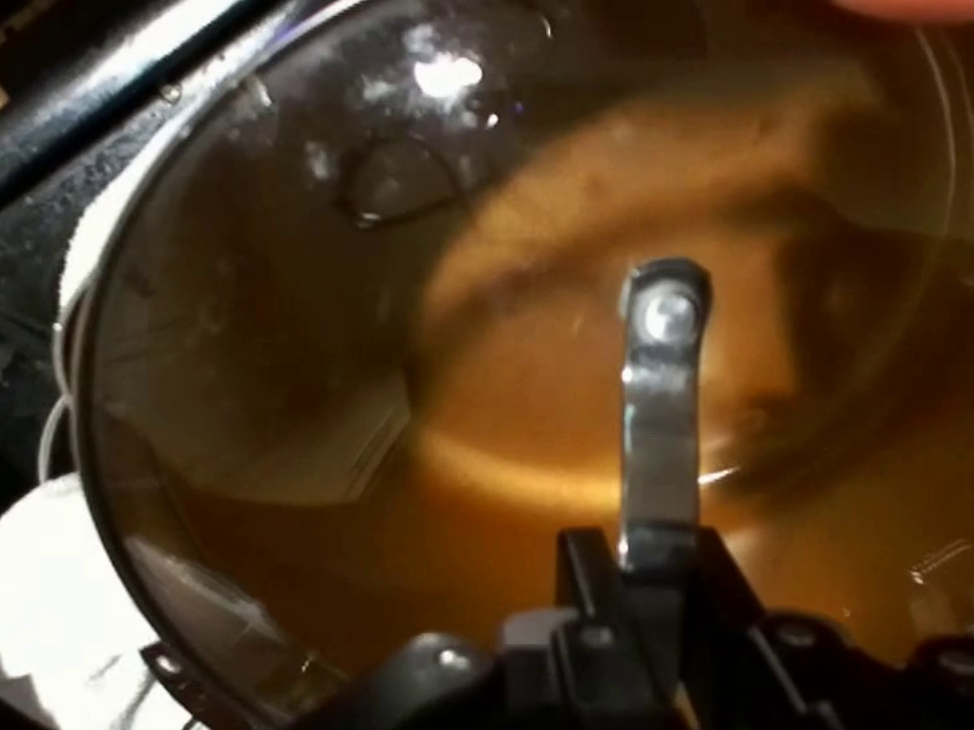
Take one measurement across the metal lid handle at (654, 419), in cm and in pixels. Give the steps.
Actual size ≈ 1.2 cm
Opposite edges: (621, 418), (696, 422)
Apparent size = √((696 − 621)² + (422 − 418)²) = 75 px
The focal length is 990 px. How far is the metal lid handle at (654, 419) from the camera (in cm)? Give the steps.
Depth = focal length × actual size ÷ apparent size = 990 × 1.2 ÷ 75 = 15.8 cm
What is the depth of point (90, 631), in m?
0.386
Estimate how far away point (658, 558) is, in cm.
15.6
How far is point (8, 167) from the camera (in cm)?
38.2
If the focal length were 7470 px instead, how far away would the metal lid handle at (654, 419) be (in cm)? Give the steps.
Depth = focal length × actual size ÷ apparent size = 7470 × 1.2 ÷ 75 = 119.5 cm
